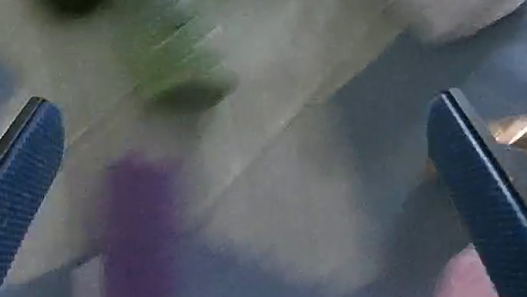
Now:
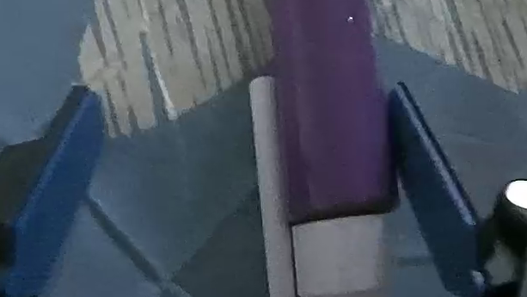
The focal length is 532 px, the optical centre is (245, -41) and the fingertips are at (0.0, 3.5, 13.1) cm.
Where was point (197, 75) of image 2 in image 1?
[44, 251]
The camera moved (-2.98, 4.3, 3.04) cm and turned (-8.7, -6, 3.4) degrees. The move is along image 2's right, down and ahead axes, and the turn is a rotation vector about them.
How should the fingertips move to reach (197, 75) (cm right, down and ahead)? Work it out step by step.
Match in image 1: (44, 251)
Lens distortion: too large to triangulate
Estimated depth ≈ 12.9 cm
Right of the camera = (x - centre x) · depth / focal length = (197 - 245) · 12.9 / 532 = -1.2 cm
Down from the camera = (y - centre y) · depth / focal length = (75 - (-41)) · 12.9 / 532 = 2.8 cm
Offset = (right, down, depth) - fingertips = (-1.2, 2.8, 12.9) - (0.0, 3.5, 13.1) = (-1.2, -0.7, -0.2) cm
Between the fingers? yes
